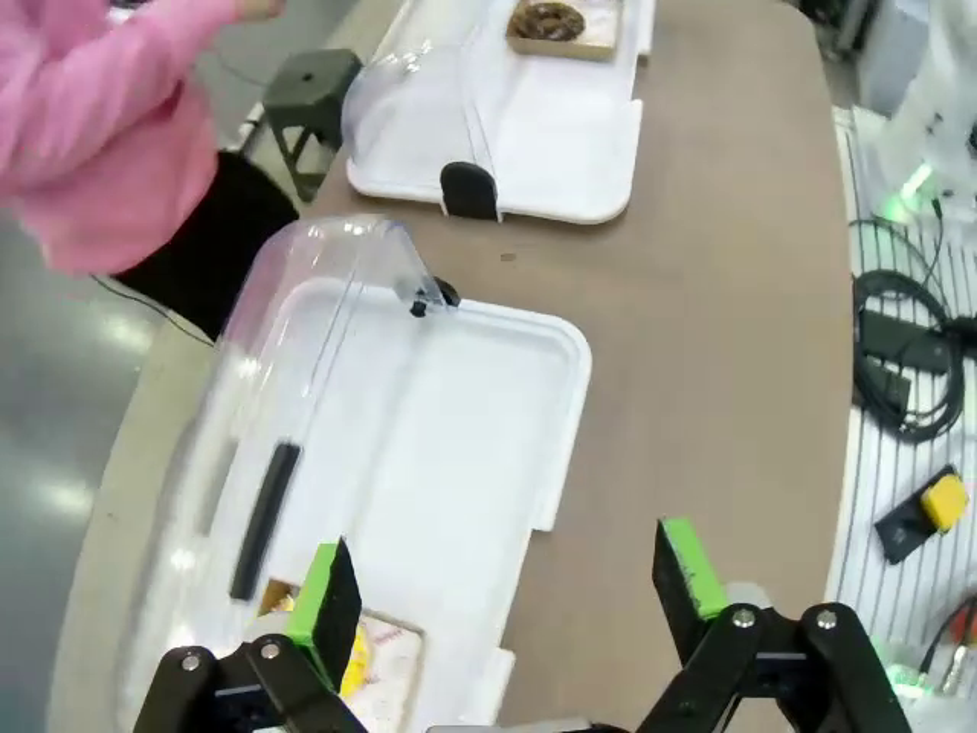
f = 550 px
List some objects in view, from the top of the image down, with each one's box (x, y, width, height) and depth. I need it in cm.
- small cardboard box: [507, 0, 117, 61]; 61.8 cm
- white tray with clear lid: [343, 0, 312, 224]; 57.0 cm
- green plastic stool: [263, 49, 99, 154]; 138.6 cm
- white tray with clear lid: [119, 217, 472, 516]; 47.3 cm
- coiled black cable: [853, 269, 112, 175]; 54.0 cm
- yellow and black switch: [875, 466, 93, 99]; 48.2 cm
- small cardboard box: [247, 579, 179, 154]; 39.9 cm
- yellow round object: [340, 623, 32, 76]; 39.1 cm

